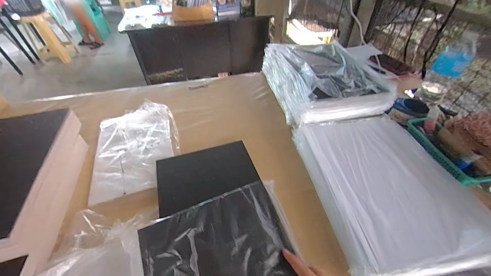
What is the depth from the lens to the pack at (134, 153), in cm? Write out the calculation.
Edge pixels: (166, 106), (88, 205)
True size across the view ~ 39.9 cm
Apparent size = sqrt((166 - 88)**2 + (205 - 106)**2) = 126 px
Focal length ~ 210 px
Depth = focal length * true size / apparent size = 210 * 39.9 / 126 = 66.5 cm
